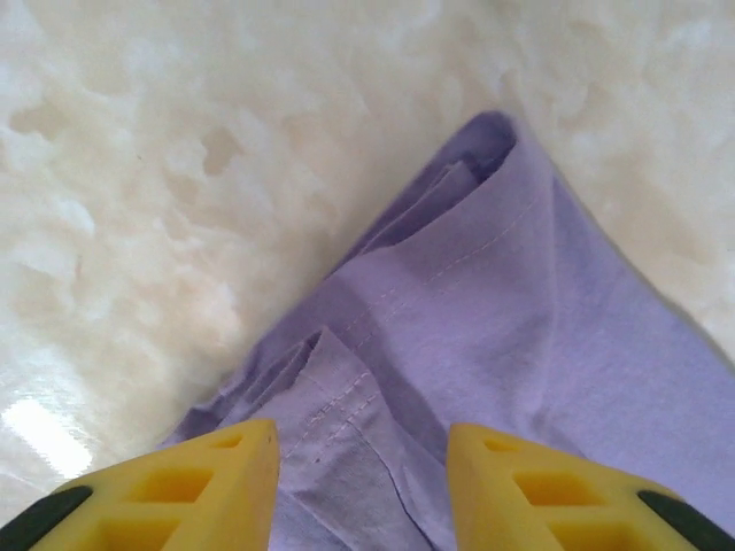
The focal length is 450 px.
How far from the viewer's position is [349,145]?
0.456 ft

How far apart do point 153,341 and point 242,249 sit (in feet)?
0.124

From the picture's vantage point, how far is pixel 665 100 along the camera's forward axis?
157 millimetres

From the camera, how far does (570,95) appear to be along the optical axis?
15.1 centimetres

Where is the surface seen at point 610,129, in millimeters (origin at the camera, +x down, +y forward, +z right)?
(-52, 154, 86)

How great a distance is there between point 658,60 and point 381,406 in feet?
0.500

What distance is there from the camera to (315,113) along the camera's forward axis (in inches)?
5.37

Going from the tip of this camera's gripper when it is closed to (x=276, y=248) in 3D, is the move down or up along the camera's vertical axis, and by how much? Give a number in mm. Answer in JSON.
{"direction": "up", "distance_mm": 44}

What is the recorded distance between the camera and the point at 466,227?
144 millimetres

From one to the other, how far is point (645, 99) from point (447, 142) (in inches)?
2.96

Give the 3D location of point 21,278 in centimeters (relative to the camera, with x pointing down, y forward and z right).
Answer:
(0.0, 12.5, -9.5)

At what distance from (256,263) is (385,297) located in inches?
1.61

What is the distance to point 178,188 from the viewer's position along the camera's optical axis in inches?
5.16

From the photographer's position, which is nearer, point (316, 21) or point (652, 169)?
point (316, 21)

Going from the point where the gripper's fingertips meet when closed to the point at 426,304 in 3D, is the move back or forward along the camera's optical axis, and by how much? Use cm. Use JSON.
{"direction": "forward", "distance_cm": 5.0}

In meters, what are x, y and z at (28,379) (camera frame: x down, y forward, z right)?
(0.029, 0.128, -0.095)

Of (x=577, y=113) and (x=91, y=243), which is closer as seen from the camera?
(x=91, y=243)

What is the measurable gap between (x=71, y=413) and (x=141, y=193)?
0.067m

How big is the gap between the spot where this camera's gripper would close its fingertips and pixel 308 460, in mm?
54

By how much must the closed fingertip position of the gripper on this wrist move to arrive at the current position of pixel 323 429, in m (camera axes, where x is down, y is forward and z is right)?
(0.013, 0.047, -0.012)

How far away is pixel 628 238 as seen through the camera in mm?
159

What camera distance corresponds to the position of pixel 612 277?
0.517ft

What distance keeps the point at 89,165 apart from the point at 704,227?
20.7cm

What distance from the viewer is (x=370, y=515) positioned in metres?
0.146
